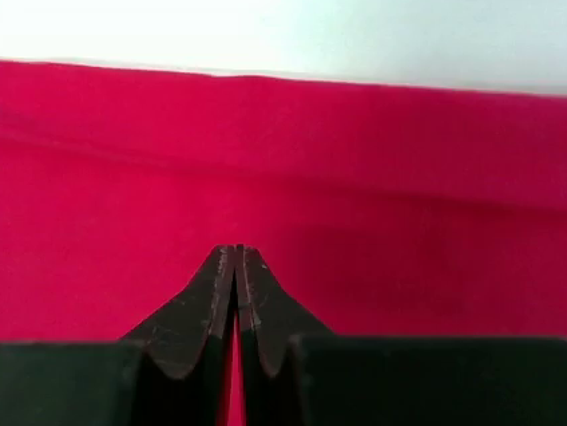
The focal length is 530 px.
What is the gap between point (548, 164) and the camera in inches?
7.13

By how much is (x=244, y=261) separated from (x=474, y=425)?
9.7cm

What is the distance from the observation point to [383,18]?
0.18m

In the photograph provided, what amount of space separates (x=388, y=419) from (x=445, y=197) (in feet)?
0.54

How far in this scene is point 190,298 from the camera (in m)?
0.10

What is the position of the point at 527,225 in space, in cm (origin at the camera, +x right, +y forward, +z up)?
(8.1, 18.5, -0.4)

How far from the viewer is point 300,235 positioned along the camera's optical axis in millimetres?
190

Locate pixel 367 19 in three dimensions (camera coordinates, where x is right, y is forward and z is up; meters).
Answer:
(0.029, 0.185, 0.068)

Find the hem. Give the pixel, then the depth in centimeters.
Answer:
(252, 98), 18.5 centimeters

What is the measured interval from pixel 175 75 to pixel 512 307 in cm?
14.2

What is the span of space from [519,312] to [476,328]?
0.01 m

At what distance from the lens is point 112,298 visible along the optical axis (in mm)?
191

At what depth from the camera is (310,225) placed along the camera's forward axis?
0.623 ft

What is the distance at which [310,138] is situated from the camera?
0.19 meters

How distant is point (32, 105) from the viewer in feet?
0.61
